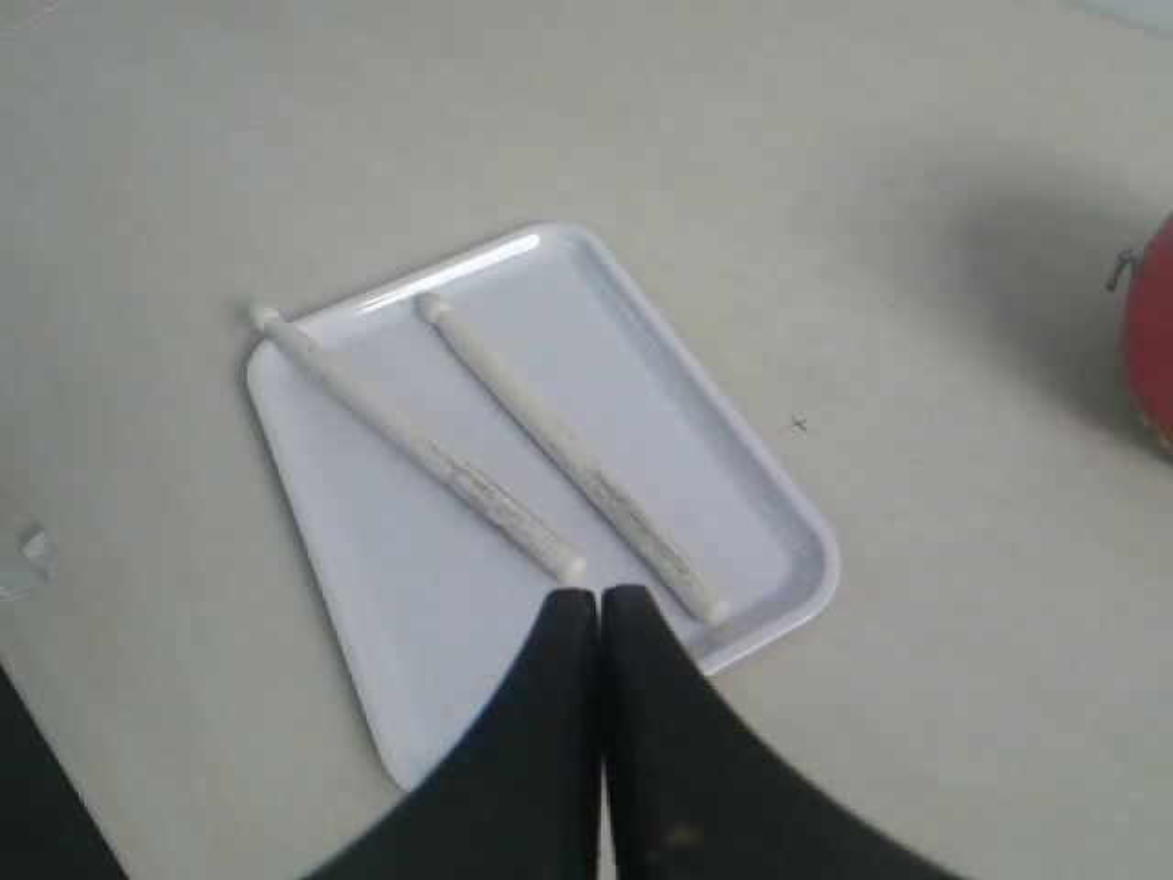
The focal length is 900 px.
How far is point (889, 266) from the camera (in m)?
0.472
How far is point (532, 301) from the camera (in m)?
0.477
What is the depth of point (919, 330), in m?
0.444
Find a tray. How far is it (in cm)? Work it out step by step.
Location: (385, 607)
Edge pixels: (309, 555), (726, 400)
Size in the image = √((726 - 309)² + (555 - 400)²) = 445 px
Physical size ≈ 20.1 cm
Depth = focal length × physical size / size in the image = 900 × 20.1 / 445 = 40.7 cm
